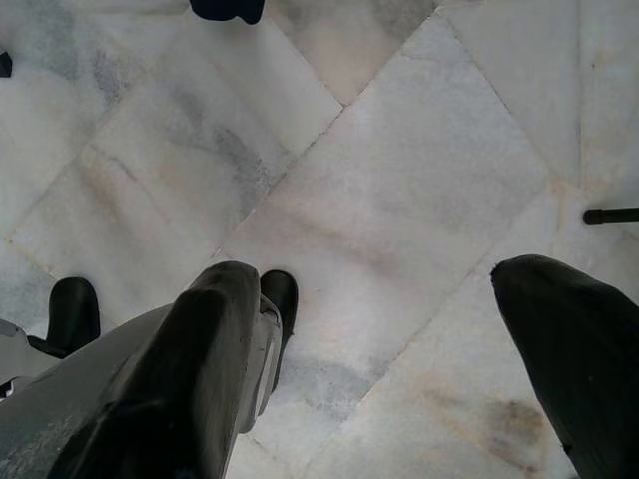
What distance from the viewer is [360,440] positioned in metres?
0.646

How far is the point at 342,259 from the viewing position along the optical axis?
2.146 feet

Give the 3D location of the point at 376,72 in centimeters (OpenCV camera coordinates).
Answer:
(9.5, -26.5, 66.8)

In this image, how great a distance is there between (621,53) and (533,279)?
82.2 centimetres

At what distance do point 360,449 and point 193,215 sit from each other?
1.529 feet

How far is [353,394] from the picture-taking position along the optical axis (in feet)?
2.124

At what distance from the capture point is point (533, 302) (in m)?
0.084

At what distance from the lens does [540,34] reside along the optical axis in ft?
2.228

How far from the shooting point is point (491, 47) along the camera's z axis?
26.55 inches

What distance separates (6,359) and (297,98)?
1.689 ft

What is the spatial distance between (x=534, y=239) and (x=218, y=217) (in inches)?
20.54

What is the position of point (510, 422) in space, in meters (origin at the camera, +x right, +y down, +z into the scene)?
(0.314, 0.313, 0.656)

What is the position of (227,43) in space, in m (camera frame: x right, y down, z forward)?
(-0.153, -0.313, 0.666)

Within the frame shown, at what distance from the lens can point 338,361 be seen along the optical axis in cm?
64.9

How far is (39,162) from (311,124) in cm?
44.8

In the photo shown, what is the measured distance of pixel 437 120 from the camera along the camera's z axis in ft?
2.187

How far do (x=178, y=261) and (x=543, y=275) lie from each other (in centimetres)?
63.0

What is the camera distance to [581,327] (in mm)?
69
